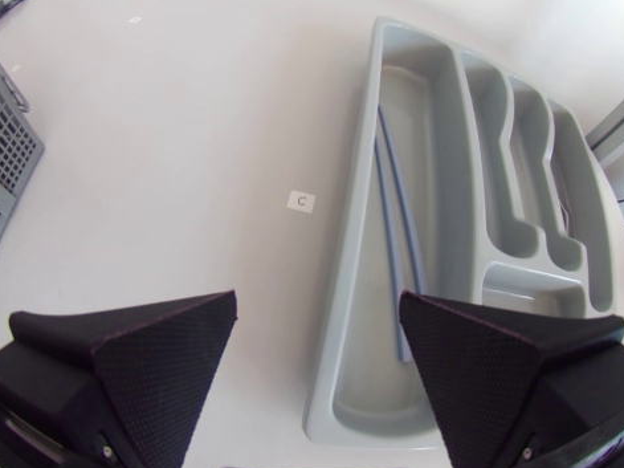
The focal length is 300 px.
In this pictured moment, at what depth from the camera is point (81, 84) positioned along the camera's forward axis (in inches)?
9.24

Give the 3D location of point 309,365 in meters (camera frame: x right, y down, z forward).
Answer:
(-0.002, 0.081, 0.174)

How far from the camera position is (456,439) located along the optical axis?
2.47 inches

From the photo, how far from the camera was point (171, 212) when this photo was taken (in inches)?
7.79

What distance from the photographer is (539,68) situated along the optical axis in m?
0.446

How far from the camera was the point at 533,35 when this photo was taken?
387 mm

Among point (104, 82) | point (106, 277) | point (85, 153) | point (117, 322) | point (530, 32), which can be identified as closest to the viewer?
point (117, 322)

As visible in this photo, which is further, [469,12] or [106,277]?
[469,12]

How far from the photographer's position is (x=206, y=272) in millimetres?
187

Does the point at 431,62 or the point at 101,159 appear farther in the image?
the point at 431,62

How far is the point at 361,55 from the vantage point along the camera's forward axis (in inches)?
11.82

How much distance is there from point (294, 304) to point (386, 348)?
67 mm

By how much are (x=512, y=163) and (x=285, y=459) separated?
0.998 ft

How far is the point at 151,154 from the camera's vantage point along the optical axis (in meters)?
0.213

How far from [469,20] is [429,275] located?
1.798 feet

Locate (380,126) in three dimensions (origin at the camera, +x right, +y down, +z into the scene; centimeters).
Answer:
(6.2, -9.7, 25.7)

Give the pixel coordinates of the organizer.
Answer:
(354,283)

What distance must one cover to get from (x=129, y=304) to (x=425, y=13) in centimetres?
58.1
